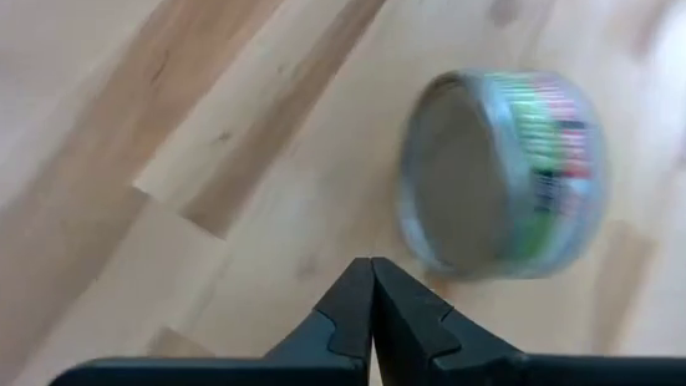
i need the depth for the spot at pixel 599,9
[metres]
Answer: 0.288 metres
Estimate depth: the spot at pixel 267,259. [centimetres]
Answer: 17.4 centimetres
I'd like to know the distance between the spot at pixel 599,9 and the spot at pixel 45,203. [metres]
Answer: 0.352 metres
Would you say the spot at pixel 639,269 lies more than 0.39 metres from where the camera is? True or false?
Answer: false
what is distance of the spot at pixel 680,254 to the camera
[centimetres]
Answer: 24.4 centimetres
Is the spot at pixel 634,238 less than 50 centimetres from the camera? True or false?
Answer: true
